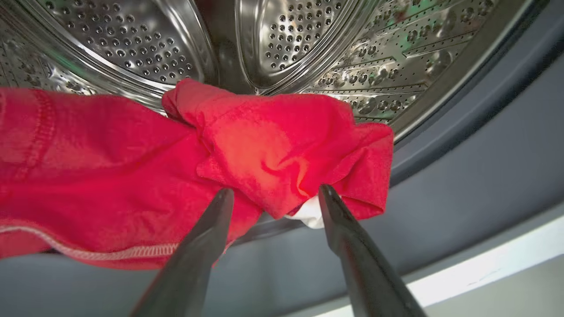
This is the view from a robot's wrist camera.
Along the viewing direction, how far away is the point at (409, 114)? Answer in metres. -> 0.149
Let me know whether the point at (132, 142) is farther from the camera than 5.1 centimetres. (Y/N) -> Y
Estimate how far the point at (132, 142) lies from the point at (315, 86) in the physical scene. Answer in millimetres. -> 309
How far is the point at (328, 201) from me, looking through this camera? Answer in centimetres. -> 8.8
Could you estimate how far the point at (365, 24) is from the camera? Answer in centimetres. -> 31.6
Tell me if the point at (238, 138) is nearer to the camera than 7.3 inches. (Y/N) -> Y
